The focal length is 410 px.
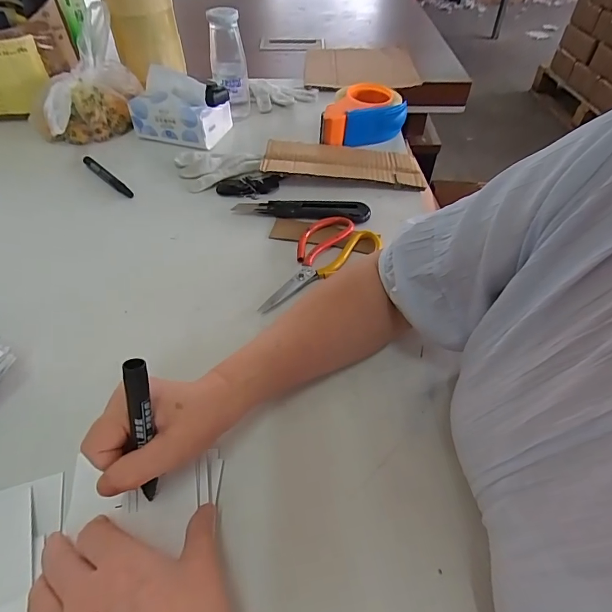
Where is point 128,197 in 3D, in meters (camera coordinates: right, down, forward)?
(-0.256, -0.157, 0.597)

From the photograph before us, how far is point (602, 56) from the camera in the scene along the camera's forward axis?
6.743ft

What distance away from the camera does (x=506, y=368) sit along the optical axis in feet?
0.93

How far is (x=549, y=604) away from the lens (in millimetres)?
217

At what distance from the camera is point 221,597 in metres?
0.23

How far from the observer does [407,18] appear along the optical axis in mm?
1335

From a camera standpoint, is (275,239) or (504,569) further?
(275,239)

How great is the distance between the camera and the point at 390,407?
39.0 centimetres

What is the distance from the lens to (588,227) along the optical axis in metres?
0.24

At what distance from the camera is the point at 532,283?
0.27m

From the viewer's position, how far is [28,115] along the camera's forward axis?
0.74m

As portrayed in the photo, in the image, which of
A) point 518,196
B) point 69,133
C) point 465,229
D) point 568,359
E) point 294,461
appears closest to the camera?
point 568,359

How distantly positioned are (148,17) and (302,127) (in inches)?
12.23

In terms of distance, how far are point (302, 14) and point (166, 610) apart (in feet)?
4.70

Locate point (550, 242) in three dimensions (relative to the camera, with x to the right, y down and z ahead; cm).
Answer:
(15.2, -3.9, 25.6)

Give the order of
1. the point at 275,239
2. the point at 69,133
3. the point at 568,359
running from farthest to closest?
the point at 69,133
the point at 275,239
the point at 568,359

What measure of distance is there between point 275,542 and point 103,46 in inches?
29.84

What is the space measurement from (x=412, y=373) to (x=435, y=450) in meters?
0.08

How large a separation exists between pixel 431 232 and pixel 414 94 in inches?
25.50

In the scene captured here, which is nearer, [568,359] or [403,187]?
[568,359]

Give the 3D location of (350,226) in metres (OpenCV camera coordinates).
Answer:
(0.059, -0.106, 0.550)

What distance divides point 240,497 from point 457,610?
17.9 cm

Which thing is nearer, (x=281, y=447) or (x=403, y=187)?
(x=281, y=447)
